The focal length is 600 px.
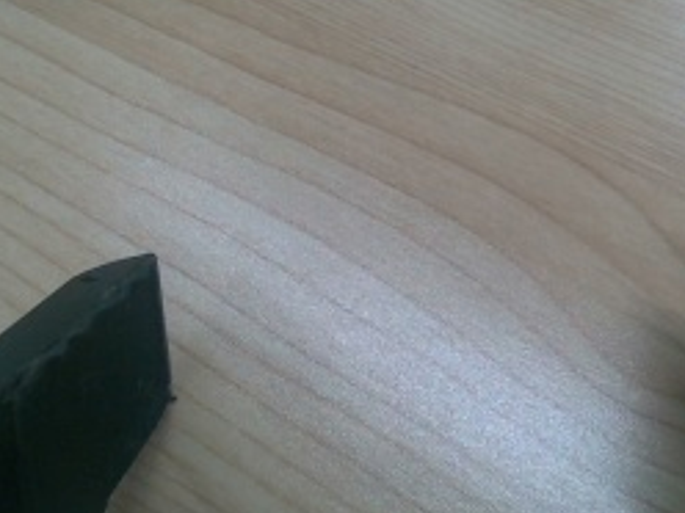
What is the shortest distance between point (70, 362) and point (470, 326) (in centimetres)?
6.3

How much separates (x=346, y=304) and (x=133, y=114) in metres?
0.063

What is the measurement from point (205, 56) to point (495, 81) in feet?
0.210

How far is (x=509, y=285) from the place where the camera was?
0.105m

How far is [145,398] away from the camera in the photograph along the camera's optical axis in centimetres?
8.2

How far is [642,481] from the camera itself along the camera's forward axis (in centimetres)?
9.0

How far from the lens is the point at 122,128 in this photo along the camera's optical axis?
0.126 m

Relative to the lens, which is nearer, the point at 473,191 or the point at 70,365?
the point at 70,365

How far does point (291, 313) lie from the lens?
0.348ft

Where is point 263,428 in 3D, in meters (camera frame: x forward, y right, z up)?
(0.098, -0.012, -0.028)

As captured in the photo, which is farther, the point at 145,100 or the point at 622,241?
the point at 145,100

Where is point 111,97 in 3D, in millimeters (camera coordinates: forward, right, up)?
(130, -49, 34)

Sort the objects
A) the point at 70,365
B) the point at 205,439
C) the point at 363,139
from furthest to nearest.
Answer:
the point at 363,139, the point at 205,439, the point at 70,365

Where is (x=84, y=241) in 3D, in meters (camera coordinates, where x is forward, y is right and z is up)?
(0.115, -0.048, 0.003)

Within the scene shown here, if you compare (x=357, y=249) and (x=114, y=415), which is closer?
(x=114, y=415)

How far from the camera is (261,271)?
11.0 cm

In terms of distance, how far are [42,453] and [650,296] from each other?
0.094 meters

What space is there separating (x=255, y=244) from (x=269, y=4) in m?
0.063

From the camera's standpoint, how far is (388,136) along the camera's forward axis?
0.121 meters

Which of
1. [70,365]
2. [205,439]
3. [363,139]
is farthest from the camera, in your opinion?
[363,139]

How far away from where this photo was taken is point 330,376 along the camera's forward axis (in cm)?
10.1

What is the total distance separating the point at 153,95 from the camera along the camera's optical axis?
13.0cm

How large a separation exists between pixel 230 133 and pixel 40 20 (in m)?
0.059
